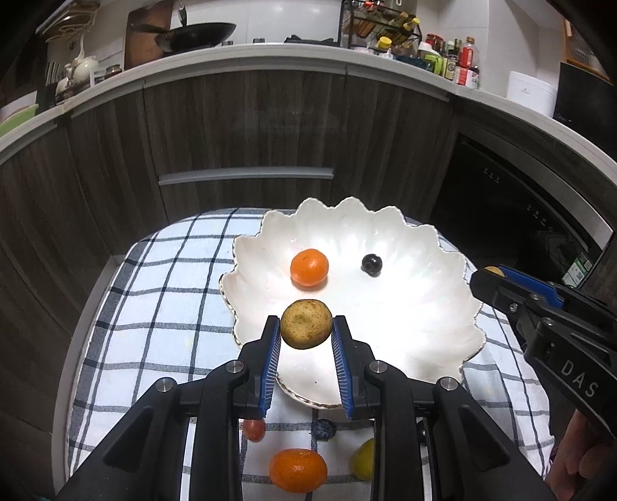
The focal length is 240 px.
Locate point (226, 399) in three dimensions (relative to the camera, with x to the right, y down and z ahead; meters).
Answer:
(-0.024, 0.042, 0.062)

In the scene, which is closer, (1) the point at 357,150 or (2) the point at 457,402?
(2) the point at 457,402

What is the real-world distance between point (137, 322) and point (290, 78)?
639mm

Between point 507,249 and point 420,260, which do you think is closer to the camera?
point 420,260

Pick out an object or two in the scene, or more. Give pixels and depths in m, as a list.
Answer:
- dark berry (371, 264): 0.297 m
- bowl (455, 339): 0.204 m
- tangerine (309, 268): 0.267 m
- cloth (162, 308): 0.246 m

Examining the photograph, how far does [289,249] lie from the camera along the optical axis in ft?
1.006

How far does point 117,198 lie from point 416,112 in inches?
41.71

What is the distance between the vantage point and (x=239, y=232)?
14.19 inches

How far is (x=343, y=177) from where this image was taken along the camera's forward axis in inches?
28.50

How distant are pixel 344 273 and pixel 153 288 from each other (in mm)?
255

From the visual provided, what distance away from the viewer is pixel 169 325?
9.20 inches

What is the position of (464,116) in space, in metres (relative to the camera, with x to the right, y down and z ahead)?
(0.504, -0.463, 0.519)

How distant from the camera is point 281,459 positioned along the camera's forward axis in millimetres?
129

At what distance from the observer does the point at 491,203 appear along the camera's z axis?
49.2 cm

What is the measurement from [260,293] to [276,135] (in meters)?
0.531

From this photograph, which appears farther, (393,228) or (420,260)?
(393,228)

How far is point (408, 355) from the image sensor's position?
22.3 centimetres

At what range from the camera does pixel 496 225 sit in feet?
1.590
